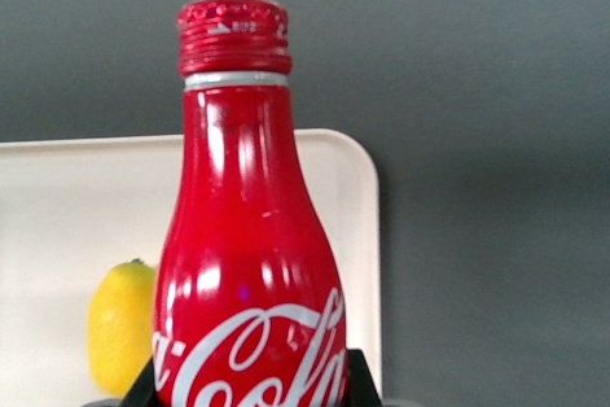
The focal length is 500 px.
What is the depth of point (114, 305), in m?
0.268
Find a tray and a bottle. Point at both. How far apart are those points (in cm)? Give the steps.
Tray: at (7, 227), depth ≈ 34.1 cm
Bottle: at (246, 279), depth ≈ 10.6 cm
Offset in the image plane ≈ 18.3 cm
Depth offset = 34.1 - 10.6 = 23.5 cm
Distance = sqrt(offset in the image plane^2 + depth offset^2) = sqrt(18.3^2 + 23.5^2) = 29.8 cm
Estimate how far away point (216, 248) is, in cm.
10.8
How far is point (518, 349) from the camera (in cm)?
29.1
